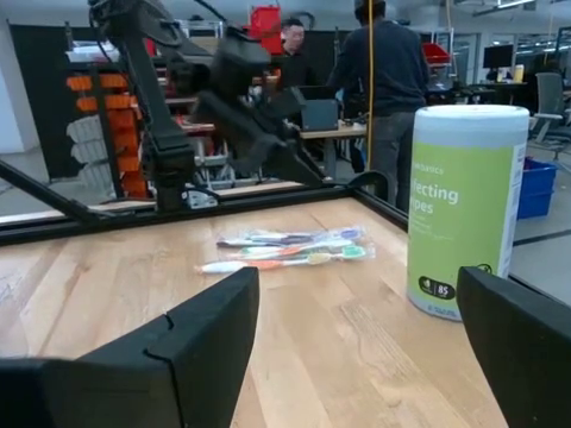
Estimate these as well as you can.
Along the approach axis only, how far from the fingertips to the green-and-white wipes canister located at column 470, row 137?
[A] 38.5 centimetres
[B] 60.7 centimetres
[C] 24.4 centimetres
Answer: [C] 24.4 centimetres
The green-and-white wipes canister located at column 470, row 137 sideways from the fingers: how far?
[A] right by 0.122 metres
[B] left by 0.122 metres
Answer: [A] right by 0.122 metres
